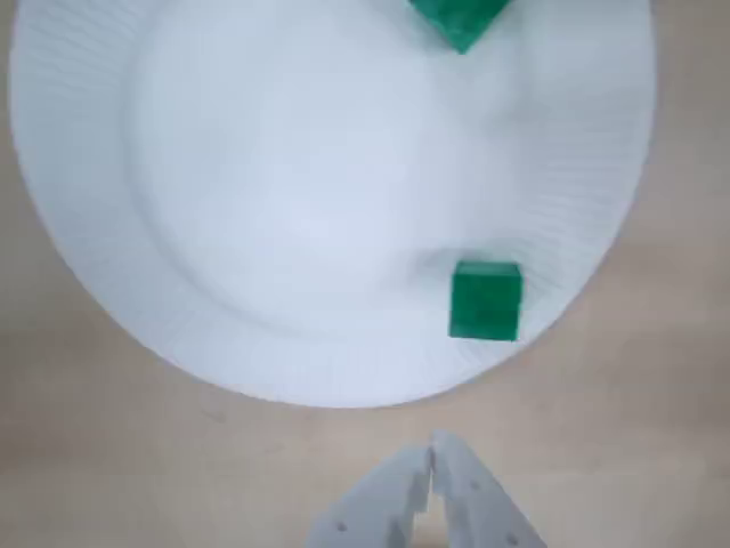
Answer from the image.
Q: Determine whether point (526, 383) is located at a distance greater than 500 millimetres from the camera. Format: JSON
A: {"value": false}
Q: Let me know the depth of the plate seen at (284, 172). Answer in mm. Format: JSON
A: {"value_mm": 180}
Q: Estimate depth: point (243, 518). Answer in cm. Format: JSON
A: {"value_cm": 26.4}
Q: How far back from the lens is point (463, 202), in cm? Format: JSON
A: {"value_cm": 18.0}
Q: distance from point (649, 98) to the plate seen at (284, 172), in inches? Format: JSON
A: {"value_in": 4.3}
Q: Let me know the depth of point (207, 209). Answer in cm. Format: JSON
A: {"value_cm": 18.3}
